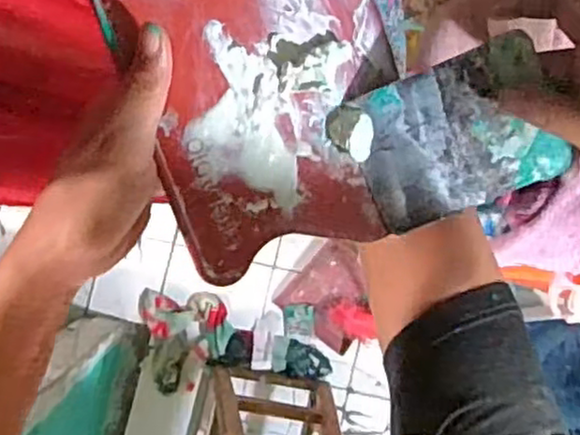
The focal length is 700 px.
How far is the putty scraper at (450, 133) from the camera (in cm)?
36.4
